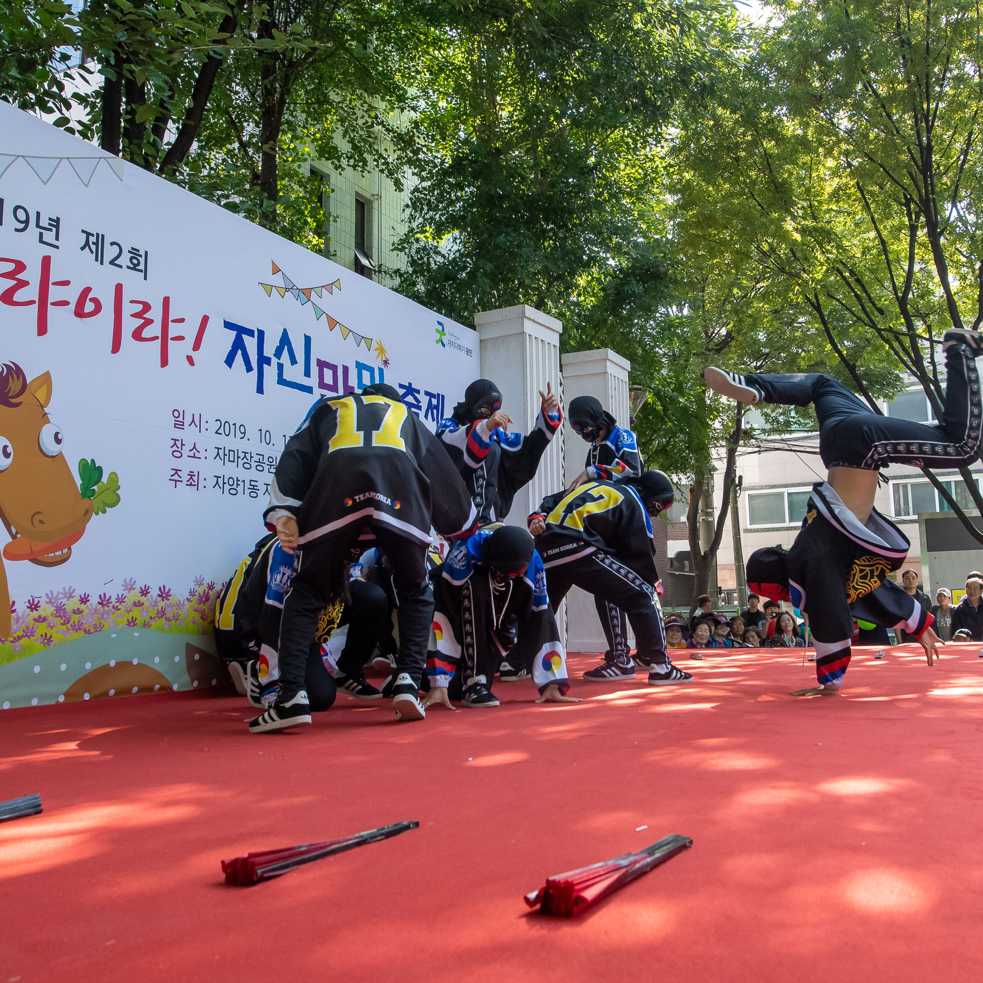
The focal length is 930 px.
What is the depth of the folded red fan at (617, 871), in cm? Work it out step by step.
Endpoints: (524, 900), (692, 841)
Physical span: about 27.2 cm
Span in the image = sqrt((692 - 524)^2 + (900 - 841)^2) = 178 px
Depth = focal length * physical span / span in the image = 930 * 27.2 / 178 = 142.1 cm
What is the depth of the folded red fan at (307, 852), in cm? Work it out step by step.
Endpoints: (224, 877), (419, 822)
Physical span: about 34.7 cm
Span in the image = sqrt((419 - 224)^2 + (877 - 822)^2) = 203 px
Depth = focal length * physical span / span in the image = 930 * 34.7 / 203 = 159.0 cm
